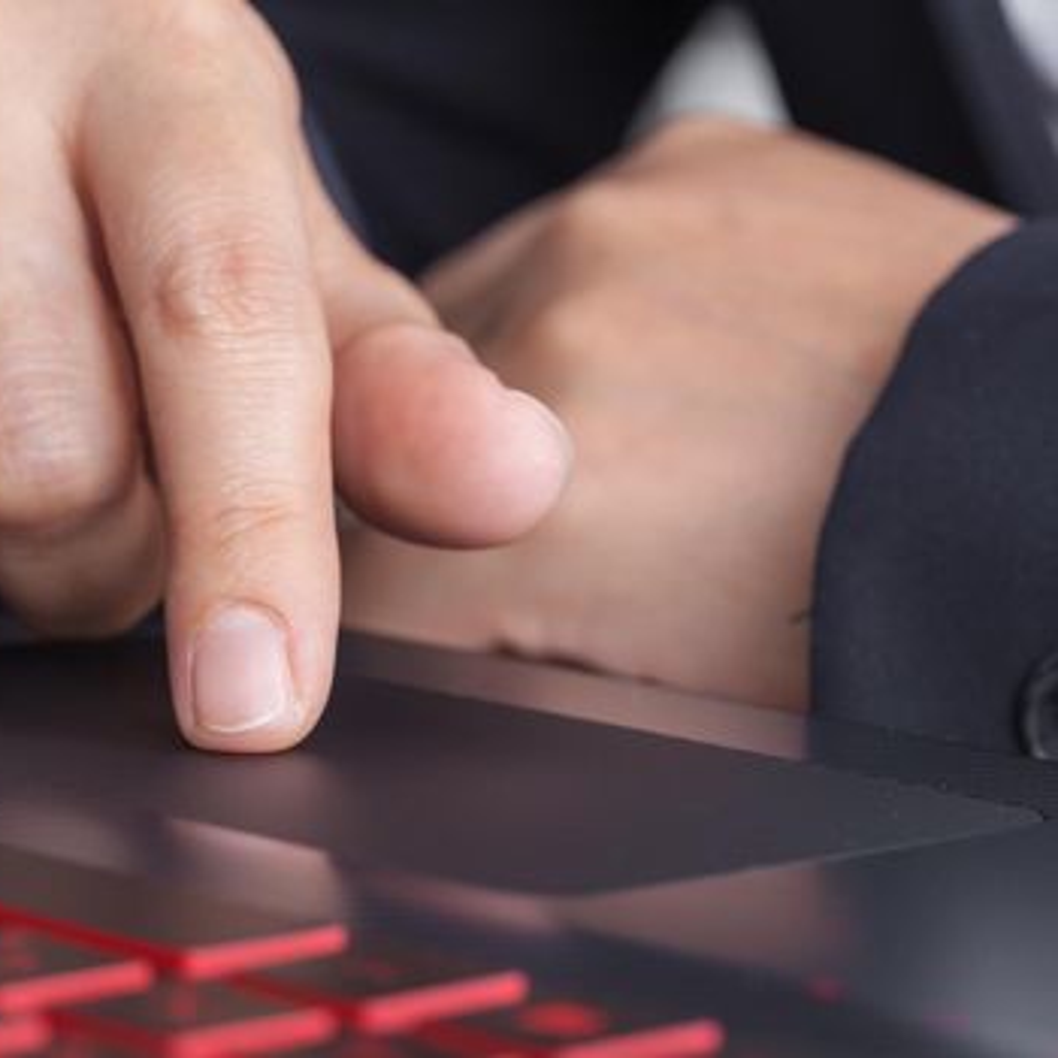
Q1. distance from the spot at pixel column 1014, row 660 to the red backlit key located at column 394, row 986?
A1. About 13 cm

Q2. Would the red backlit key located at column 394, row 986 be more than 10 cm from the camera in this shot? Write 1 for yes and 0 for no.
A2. 1

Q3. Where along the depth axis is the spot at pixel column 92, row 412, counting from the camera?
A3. About 38 cm

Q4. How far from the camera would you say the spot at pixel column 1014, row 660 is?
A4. About 37 cm

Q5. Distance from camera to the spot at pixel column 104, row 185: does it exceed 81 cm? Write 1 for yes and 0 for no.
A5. 0

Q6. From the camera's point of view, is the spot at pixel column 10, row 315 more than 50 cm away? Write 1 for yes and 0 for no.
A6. 0

